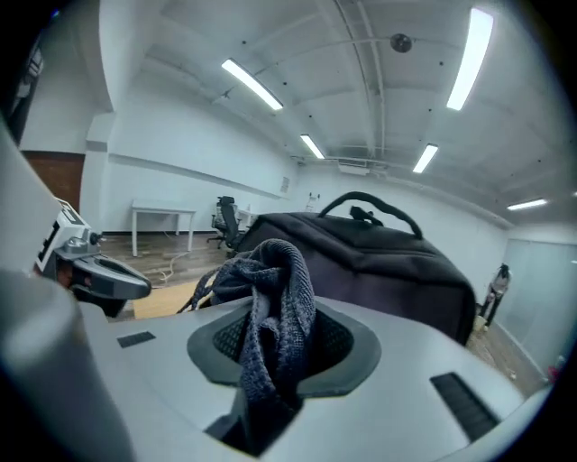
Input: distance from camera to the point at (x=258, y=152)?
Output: It's about 3.64 m away.
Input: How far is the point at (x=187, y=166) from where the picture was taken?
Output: About 2.37 m.
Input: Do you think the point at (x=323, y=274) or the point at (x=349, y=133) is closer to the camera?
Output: The point at (x=323, y=274) is nearer.
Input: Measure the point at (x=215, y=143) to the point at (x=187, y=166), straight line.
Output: It comes to 0.82 m.
